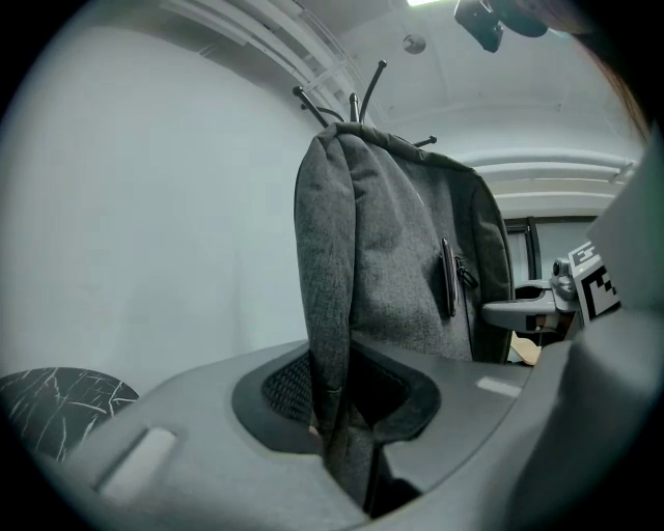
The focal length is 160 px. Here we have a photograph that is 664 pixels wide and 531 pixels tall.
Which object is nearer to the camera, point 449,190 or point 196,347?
point 449,190

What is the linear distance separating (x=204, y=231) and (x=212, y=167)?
0.37 metres

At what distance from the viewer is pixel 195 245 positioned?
0.56 meters

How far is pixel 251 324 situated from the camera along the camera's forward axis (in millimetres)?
671

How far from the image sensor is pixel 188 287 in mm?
510

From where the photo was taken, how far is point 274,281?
791 mm

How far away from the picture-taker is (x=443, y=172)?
0.586 ft

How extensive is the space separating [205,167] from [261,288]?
0.71 metres

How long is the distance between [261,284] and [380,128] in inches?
88.02

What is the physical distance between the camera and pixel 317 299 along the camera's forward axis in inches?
3.42

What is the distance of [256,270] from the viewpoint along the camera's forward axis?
0.73m

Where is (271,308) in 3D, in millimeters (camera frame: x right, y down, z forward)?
(-313, 230, 754)

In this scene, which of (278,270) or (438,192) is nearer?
(438,192)

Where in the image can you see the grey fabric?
(333, 310)

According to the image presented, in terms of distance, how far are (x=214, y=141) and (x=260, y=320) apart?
1015 mm

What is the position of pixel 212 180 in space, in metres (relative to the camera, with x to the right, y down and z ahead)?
(-0.617, -0.425, 0.630)

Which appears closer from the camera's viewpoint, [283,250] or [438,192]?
[438,192]

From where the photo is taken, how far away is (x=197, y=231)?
568mm
